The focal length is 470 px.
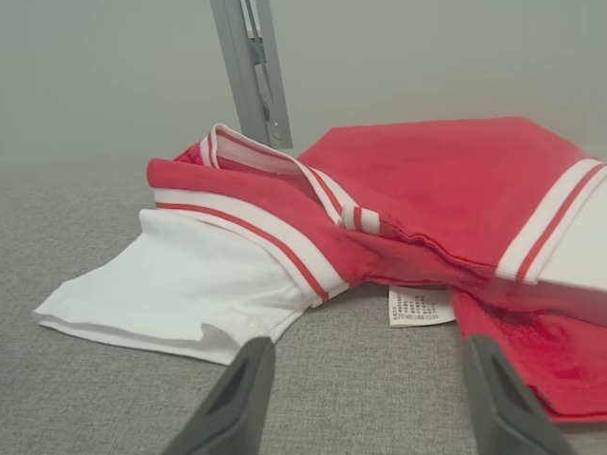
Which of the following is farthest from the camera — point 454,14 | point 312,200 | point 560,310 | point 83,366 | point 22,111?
point 22,111

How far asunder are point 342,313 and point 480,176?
0.324ft

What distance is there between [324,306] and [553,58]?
1.780 feet

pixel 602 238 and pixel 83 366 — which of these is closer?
pixel 602 238

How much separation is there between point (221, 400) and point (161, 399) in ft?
0.370

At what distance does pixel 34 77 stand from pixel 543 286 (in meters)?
0.802

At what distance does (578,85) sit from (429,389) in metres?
0.580

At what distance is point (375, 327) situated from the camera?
0.198 metres

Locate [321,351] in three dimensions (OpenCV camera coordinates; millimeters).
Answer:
(7, 51, 190)

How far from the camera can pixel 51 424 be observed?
18.1cm

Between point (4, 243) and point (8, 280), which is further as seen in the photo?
point (4, 243)

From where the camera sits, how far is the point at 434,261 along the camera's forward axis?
0.617 ft

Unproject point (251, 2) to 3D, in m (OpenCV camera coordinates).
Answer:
(-0.064, -0.283, 0.662)

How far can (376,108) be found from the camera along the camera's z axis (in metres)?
0.683

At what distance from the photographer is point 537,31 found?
58.2 cm

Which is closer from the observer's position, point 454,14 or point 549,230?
point 549,230

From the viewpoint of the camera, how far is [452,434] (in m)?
0.147

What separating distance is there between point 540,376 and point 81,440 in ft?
0.561

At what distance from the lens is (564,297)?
0.550 ft

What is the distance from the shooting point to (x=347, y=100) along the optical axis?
2.263 feet

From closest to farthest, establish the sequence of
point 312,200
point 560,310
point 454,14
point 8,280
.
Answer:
point 560,310 < point 312,200 < point 8,280 < point 454,14

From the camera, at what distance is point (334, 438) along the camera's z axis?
154 millimetres

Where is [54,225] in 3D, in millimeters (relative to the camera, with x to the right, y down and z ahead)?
(-161, 0, 329)
